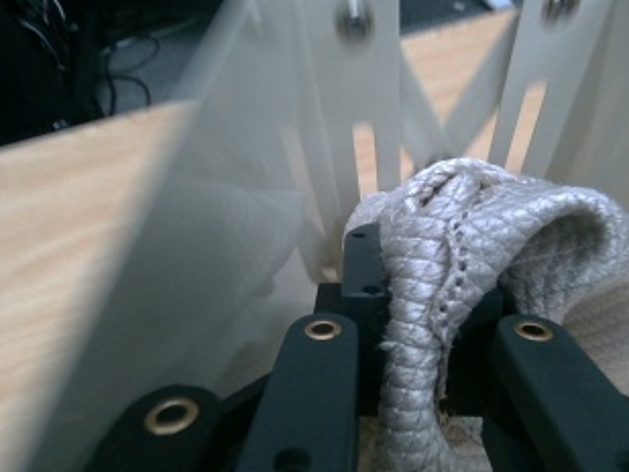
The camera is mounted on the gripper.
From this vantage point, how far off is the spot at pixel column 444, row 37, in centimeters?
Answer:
35 cm from the camera.
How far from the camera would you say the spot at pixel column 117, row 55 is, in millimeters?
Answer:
It's 1566 mm away.
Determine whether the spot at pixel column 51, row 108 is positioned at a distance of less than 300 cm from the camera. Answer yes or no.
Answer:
Yes.
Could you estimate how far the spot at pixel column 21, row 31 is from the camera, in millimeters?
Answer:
That's 1130 mm.
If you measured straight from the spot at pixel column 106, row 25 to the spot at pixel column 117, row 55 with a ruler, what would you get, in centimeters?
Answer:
~19 cm
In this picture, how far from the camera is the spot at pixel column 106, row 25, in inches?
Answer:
Somewhere near 65 in.
